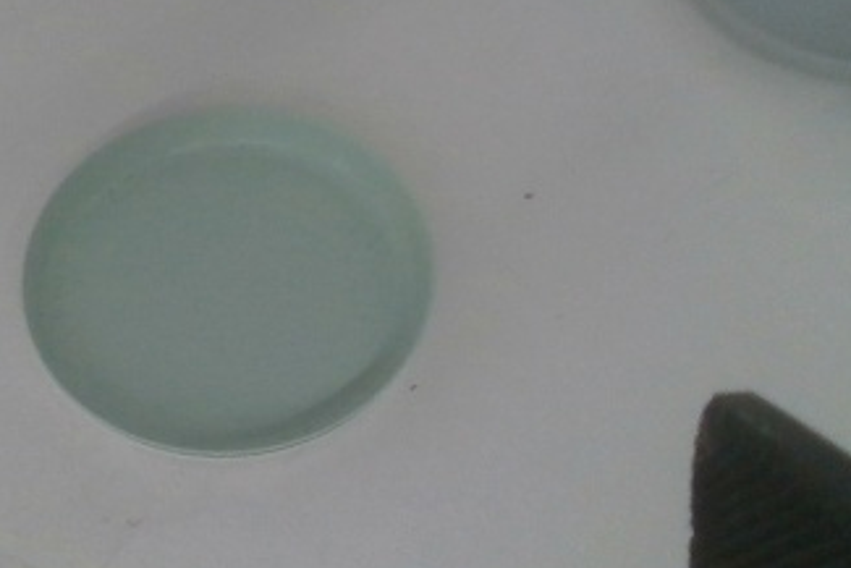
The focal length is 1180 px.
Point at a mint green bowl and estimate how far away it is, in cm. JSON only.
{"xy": [229, 257], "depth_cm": 55.3}
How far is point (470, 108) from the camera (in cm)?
61.1
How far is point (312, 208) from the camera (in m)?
0.570
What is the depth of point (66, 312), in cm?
53.5
